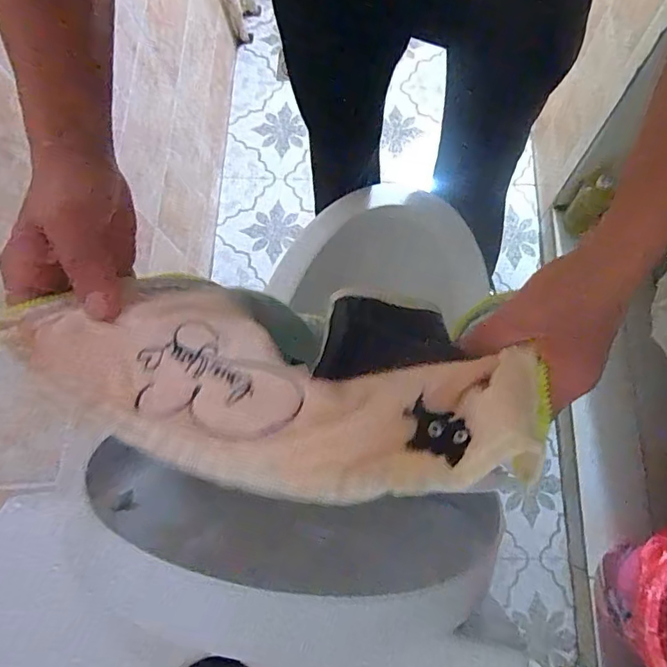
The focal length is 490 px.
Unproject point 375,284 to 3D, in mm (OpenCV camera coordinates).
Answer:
(68, -75, 739)

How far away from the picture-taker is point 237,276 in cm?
118.8

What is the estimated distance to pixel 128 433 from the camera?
25.7 cm

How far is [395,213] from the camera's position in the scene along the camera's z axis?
743 mm

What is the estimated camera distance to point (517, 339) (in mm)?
283

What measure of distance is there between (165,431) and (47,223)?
147 mm

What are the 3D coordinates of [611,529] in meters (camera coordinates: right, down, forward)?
(0.530, 0.371, 0.873)

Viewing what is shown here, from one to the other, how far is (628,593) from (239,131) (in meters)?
1.292

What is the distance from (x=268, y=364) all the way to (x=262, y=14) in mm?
1387

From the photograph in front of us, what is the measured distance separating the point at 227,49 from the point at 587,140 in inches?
35.32

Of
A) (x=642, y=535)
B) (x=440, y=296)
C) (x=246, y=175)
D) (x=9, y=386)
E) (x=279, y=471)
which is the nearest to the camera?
(x=279, y=471)

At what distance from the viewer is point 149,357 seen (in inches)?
11.11

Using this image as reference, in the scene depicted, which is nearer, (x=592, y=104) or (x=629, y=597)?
(x=629, y=597)

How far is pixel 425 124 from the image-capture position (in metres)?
1.268

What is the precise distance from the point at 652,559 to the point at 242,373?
2.425 feet

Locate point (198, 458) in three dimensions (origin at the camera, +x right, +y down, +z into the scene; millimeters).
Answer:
(-62, 59, 244)

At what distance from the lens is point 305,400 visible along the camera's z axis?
25.4 cm

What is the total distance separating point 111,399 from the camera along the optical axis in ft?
0.870

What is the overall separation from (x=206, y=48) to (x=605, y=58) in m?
0.841

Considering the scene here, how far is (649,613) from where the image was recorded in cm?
63.7

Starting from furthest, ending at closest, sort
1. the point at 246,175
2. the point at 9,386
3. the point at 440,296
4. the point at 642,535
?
the point at 246,175
the point at 642,535
the point at 440,296
the point at 9,386

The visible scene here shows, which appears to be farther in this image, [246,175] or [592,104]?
[246,175]

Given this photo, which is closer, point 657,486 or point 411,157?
point 657,486
